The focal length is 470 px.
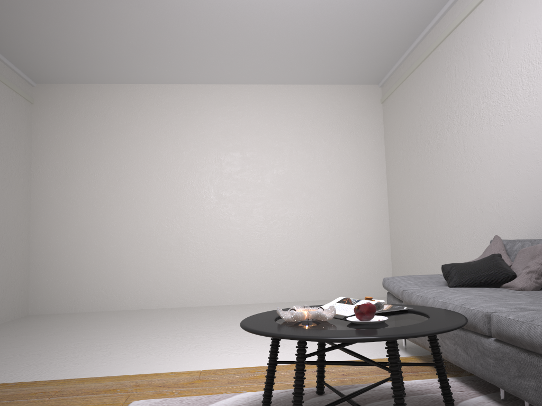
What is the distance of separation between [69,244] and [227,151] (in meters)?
2.54

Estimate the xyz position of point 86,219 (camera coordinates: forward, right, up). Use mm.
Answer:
(6516, -2824, -217)

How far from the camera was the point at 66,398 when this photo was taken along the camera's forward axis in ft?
8.11

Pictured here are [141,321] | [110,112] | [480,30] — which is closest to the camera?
[480,30]

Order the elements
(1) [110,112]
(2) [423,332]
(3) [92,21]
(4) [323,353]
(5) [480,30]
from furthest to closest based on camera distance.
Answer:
(1) [110,112]
(3) [92,21]
(5) [480,30]
(4) [323,353]
(2) [423,332]

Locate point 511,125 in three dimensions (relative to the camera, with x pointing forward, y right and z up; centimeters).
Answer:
(385, 182, 64)

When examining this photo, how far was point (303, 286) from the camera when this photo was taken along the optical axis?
676 centimetres

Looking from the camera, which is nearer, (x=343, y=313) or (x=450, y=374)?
(x=343, y=313)

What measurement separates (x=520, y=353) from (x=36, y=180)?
6.47 m

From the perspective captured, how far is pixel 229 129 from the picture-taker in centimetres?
687

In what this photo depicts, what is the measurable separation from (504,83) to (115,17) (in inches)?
151

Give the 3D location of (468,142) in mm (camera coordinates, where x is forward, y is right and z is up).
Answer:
(4567, 1737, 590)

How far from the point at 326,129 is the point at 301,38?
178cm

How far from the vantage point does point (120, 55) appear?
580 centimetres

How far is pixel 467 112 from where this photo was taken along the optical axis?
4573 millimetres

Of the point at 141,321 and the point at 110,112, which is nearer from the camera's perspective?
the point at 141,321

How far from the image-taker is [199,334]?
14.2ft

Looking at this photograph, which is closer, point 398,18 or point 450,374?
point 450,374

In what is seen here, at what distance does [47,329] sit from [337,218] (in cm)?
397

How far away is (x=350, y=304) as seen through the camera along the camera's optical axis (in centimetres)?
219

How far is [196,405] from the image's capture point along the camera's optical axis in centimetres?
224

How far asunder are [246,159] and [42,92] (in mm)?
3014

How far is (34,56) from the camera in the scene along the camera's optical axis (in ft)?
18.8
